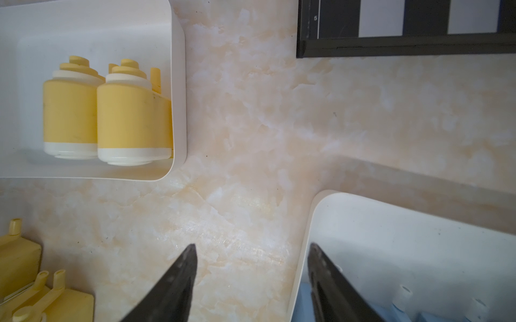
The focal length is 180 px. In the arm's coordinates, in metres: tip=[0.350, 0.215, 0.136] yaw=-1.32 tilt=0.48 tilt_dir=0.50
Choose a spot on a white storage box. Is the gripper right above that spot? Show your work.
White storage box: at (103, 30)
Spot straight below the gripper: (266, 200)
Error right in the image ≈ -0.219 m
Error up in the image ≈ 0.203 m
Image right, in the arm's axes = (cos(yaw), sin(yaw)) = (cos(-1.32), sin(-1.32)) = (0.248, -0.969)
Image up, in the arm's axes = (-sin(yaw), cos(yaw)) = (0.969, 0.248)
Move = error right × image right + error up × image up = -0.219 × (0.248, -0.969) + 0.203 × (0.969, 0.248) = (0.142, 0.263) m
New position = tip + move = (0.350, 0.215) + (0.142, 0.263) = (0.492, 0.478) m
Distance to move = √(0.142² + 0.263²) = 0.299 m
Lined up (within 0.02 m)? 0.299 ≥ 0.02, so no
